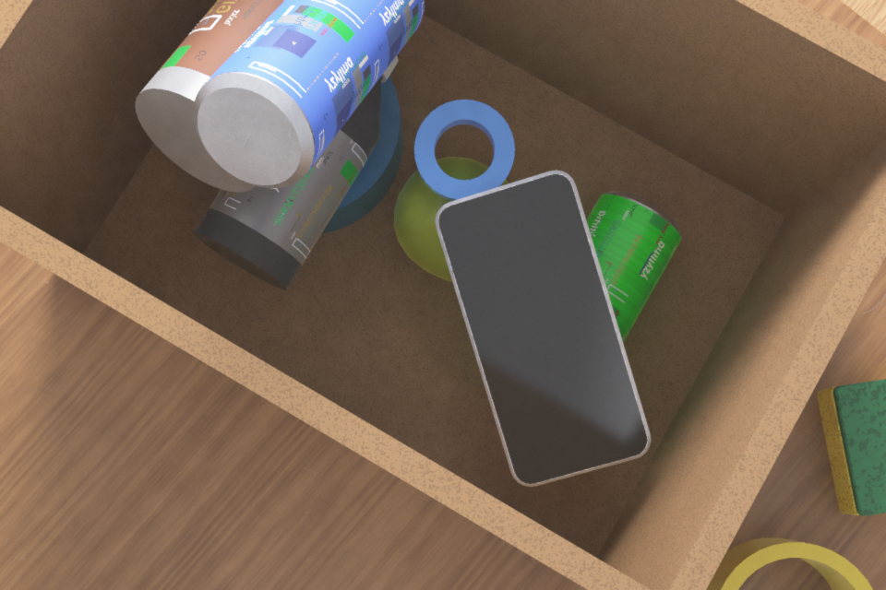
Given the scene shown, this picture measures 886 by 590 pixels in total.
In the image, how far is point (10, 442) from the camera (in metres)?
0.70

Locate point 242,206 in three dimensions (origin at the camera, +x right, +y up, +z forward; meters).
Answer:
(-0.103, 0.045, 0.608)

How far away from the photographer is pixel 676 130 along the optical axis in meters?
0.68

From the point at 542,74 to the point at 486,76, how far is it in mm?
35

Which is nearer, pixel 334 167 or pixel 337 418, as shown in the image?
pixel 337 418

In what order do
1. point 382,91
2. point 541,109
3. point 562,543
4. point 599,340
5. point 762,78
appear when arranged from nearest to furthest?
point 562,543 < point 762,78 < point 599,340 < point 382,91 < point 541,109

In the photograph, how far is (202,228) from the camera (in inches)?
24.19

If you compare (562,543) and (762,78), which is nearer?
(562,543)

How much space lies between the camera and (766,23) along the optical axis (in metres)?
0.51

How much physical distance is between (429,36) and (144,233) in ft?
0.70

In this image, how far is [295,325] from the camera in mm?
705

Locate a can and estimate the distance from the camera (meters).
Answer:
[298, 84], 0.459 meters

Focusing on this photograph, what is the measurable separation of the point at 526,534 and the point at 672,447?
0.20m

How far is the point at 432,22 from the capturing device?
73.3 centimetres

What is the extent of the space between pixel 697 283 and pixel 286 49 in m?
0.33

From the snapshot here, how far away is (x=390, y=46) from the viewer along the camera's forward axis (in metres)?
0.52

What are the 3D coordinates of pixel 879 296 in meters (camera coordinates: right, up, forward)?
(0.262, -0.001, 0.710)

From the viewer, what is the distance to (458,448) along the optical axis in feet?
2.28
